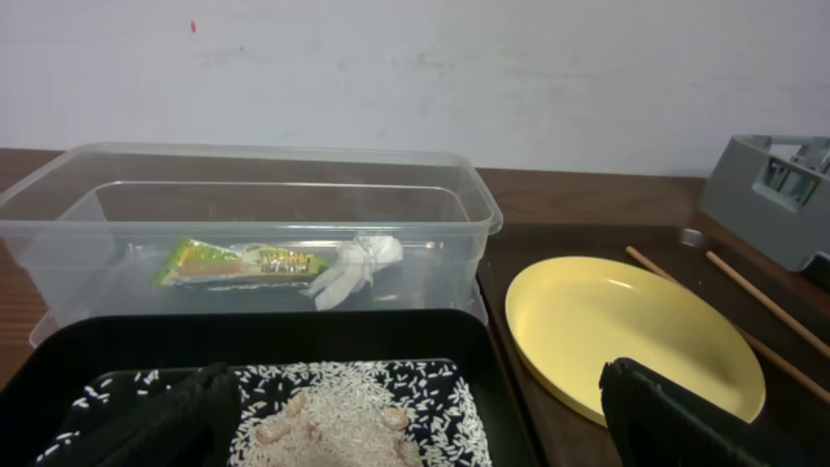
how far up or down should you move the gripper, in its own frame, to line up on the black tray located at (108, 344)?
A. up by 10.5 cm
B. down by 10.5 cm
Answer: B
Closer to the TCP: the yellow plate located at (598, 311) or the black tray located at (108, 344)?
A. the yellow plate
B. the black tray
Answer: B
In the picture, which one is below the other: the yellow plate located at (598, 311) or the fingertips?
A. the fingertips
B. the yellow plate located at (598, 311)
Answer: A
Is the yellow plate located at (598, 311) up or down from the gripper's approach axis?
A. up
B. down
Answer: B
